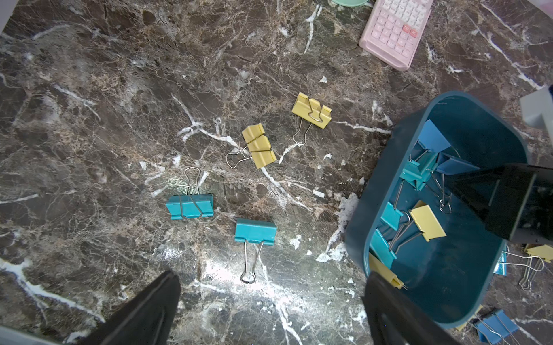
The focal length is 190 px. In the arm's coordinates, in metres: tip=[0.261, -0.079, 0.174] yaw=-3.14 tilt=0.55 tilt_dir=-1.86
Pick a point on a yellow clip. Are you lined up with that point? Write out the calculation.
Yellow clip: at (319, 118)
Going straight down, the gripper lands at: (249, 222)
Error right in the image ≈ 0.081 m
Error up in the image ≈ 0.118 m
Image right, in the arm's axes = (cos(yaw), sin(yaw)) = (cos(-3.14), sin(-3.14)) = (-1.000, -0.002)
Image up, in the arm's axes = (-sin(yaw), cos(yaw)) = (0.002, -1.000)
Move = error right × image right + error up × image up = 0.081 × (-1.000, -0.002) + 0.118 × (0.002, -1.000) = (-0.081, -0.118) m
Target = tip + move = (0.261, -0.079) + (-0.081, -0.118) = (0.180, -0.197) m
Length of the move = √((-0.081)² + (-0.118)²) = 0.143 m
Lined up (within 0.02 m)? 0.143 ≥ 0.02, so no
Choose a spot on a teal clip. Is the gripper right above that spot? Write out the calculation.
Teal clip: at (256, 231)
Going straight down, the gripper lands at: (249, 222)
Error right in the image ≈ 0.009 m
Error up in the image ≈ -0.011 m
Image right, in the arm's axes = (cos(yaw), sin(yaw)) = (cos(-3.14), sin(-3.14)) = (-1.000, -0.002)
Image up, in the arm's axes = (-sin(yaw), cos(yaw)) = (0.002, -1.000)
Move = error right × image right + error up × image up = 0.009 × (-1.000, -0.002) + (-0.011) × (0.002, -1.000) = (-0.009, 0.011) m
Target = tip + move = (0.261, -0.079) + (-0.009, 0.011) = (0.252, -0.068) m
Length of the move = √((-0.009)² + 0.011²) = 0.014 m
Lined up (within 0.02 m)? 0.014 < 0.02, so yes
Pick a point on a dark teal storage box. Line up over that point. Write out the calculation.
Dark teal storage box: at (444, 268)
Going straight down, the gripper lands at: (249, 222)
Error right in the image ≈ 0.259 m
Error up in the image ≈ -0.061 m
Image right, in the arm's axes = (cos(yaw), sin(yaw)) = (cos(-3.14), sin(-3.14)) = (-1.000, -0.002)
Image up, in the arm's axes = (-sin(yaw), cos(yaw)) = (0.002, -1.000)
Move = error right × image right + error up × image up = 0.259 × (-1.000, -0.002) + (-0.061) × (0.002, -1.000) = (-0.259, 0.060) m
Target = tip + move = (0.261, -0.079) + (-0.259, 0.060) = (0.002, -0.019) m
Length of the move = √((-0.259)² + 0.060²) = 0.266 m
Lined up to begin with (within 0.02 m)? 0.266 ≥ 0.02, so no
